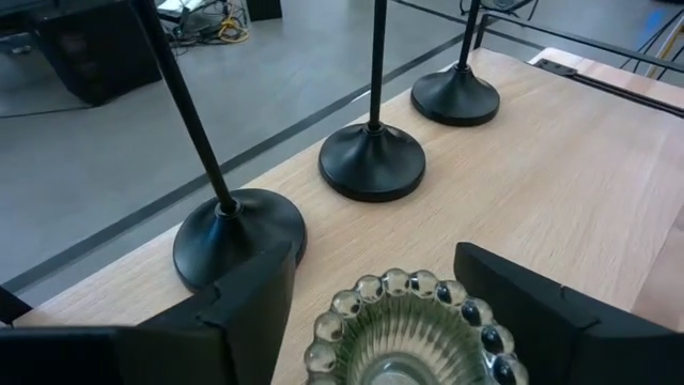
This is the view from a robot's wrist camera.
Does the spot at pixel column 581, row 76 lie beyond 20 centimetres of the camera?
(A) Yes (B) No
A
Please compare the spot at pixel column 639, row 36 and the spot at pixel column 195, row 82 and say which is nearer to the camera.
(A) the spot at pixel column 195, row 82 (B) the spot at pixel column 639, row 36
A
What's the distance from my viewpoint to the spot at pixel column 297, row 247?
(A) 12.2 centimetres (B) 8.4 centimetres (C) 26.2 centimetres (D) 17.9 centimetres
D
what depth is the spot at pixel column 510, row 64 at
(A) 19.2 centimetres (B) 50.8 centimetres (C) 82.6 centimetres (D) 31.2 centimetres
D
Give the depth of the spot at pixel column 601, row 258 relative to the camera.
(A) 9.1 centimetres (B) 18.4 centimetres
B
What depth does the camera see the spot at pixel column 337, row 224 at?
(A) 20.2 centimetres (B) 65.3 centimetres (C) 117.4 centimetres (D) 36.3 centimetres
A
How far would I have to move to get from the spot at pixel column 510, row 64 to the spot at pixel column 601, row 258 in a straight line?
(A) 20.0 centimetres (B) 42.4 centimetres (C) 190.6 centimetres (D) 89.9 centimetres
A
